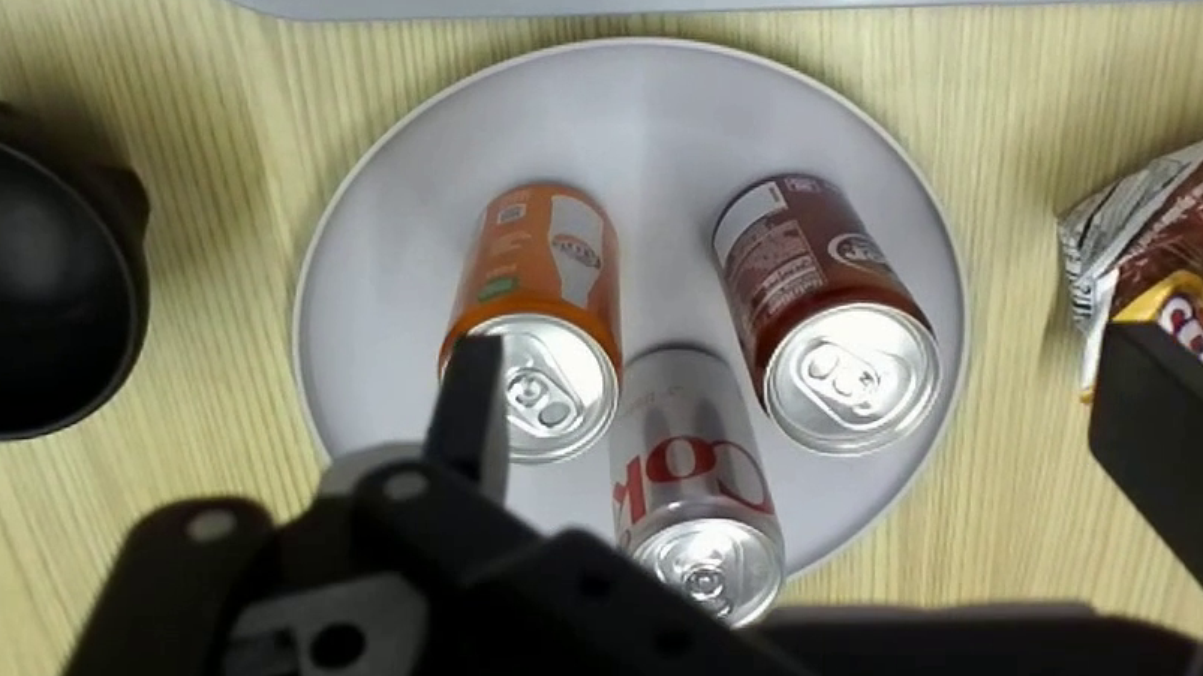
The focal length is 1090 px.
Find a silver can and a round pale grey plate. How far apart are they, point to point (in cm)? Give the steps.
Silver can: at (692, 471), depth ≈ 36.9 cm
Round pale grey plate: at (646, 102), depth ≈ 39.5 cm
Difference across the image ≈ 12.9 cm
Depth difference = 39.5 − 36.9 = 2.6 cm
Distance = √(difference across the image² + depth difference²) = √(12.9² + 2.6²) = 13.2 cm
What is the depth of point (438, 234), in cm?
41.8
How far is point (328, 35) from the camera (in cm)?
38.6
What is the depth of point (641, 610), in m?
0.086
